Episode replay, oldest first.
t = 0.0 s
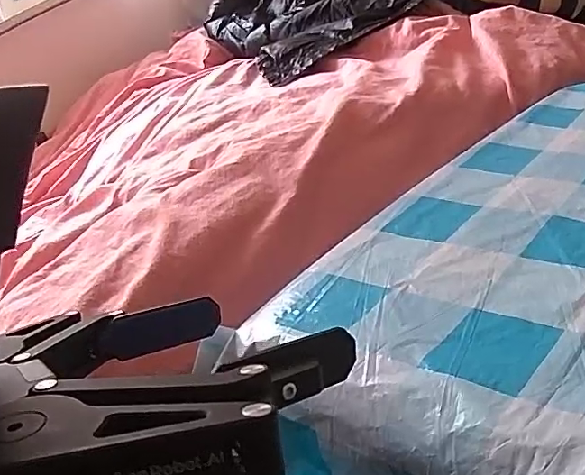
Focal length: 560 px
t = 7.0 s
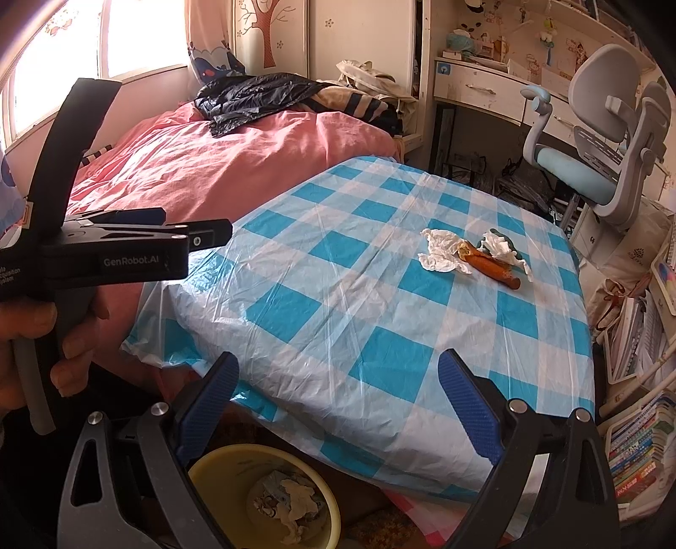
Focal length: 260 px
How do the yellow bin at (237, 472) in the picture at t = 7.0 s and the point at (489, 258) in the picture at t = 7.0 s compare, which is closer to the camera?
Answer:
The point at (489, 258) in the picture at t = 7.0 s.
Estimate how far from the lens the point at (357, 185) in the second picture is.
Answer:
43.9 centimeters.
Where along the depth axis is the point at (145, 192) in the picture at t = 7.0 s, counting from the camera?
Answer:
32.9 centimeters.
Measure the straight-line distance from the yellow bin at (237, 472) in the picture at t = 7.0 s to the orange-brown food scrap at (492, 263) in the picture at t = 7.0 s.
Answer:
49.1 centimeters.
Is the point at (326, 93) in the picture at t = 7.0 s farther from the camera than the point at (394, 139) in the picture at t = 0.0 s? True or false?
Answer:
True.
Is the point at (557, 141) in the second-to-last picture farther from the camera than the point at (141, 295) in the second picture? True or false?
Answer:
True.
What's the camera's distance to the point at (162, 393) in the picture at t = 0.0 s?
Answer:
13.8 centimeters.
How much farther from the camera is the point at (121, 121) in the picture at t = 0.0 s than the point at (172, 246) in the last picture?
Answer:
98.8 centimeters.
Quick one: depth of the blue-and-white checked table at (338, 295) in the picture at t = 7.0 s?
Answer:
25.0 centimeters.
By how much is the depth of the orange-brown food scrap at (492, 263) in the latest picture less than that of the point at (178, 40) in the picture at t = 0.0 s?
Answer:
125.7 centimeters.
